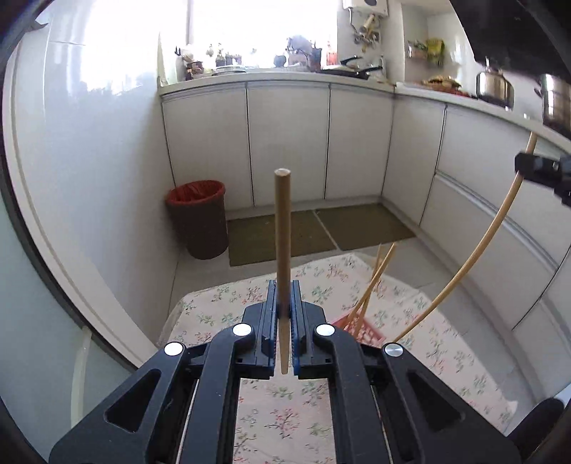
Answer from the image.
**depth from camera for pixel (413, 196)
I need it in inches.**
Approximately 40.8 inches.

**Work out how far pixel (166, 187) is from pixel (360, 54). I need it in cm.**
Around 165.9 centimetres.

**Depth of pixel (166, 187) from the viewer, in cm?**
Looks like 89.5 centimetres.

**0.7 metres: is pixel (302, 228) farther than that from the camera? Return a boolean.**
true

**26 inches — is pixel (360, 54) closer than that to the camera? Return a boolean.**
false

